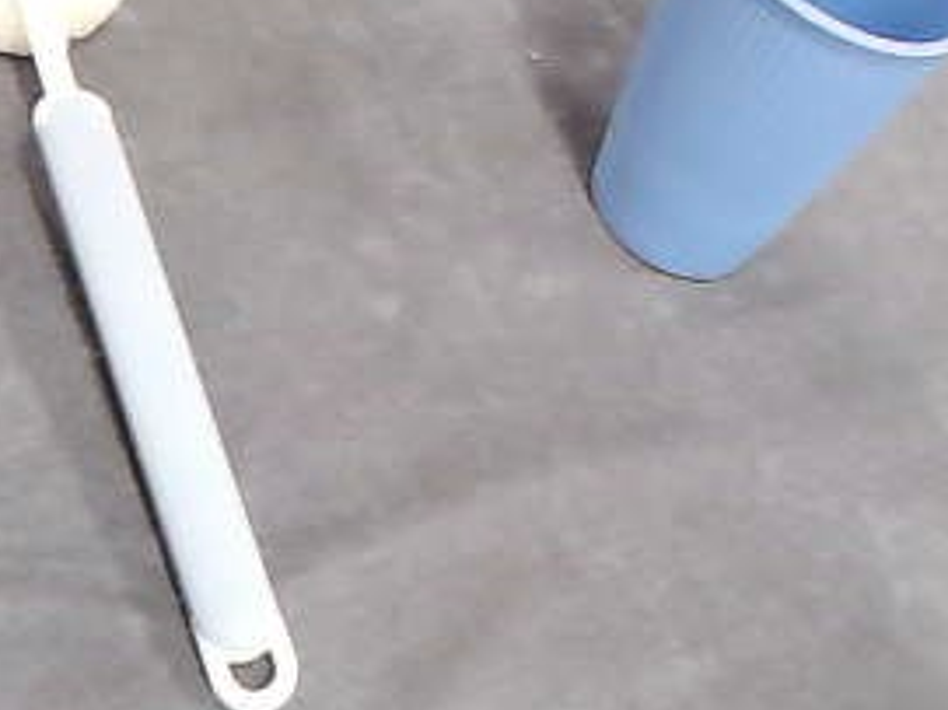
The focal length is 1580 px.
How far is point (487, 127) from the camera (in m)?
0.48
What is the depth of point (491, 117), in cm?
48.7
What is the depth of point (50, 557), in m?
0.35
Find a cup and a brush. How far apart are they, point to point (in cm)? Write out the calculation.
Cup: at (778, 54), depth ≈ 40.2 cm
Brush: at (131, 316), depth ≈ 36.9 cm
Gap across the image ≈ 17.0 cm
Depth gap = 40.2 - 36.9 = 3.3 cm
Total distance = sqrt(gap across the image^2 + depth gap^2) = sqrt(17.0^2 + 3.3^2) = 17.3 cm
